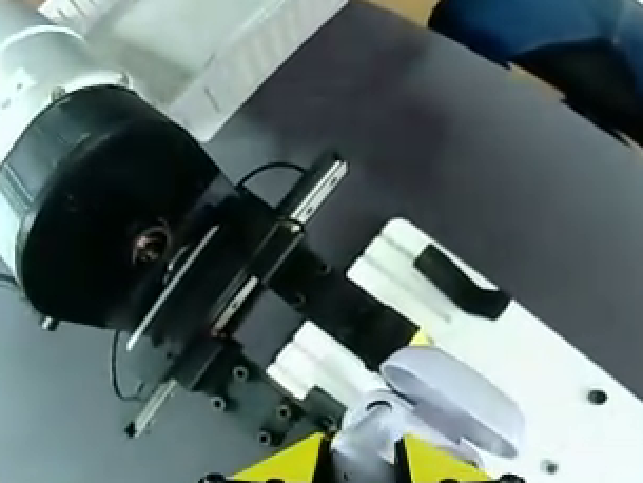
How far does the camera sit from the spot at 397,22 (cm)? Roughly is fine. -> 41 centimetres
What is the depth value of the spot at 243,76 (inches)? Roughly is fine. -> 15 inches
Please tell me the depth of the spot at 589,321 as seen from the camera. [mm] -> 284 millimetres
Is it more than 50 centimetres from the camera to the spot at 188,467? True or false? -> false
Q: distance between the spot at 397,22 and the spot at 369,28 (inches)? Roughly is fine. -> 1 inch
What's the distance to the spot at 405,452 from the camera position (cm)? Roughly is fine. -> 10 centimetres
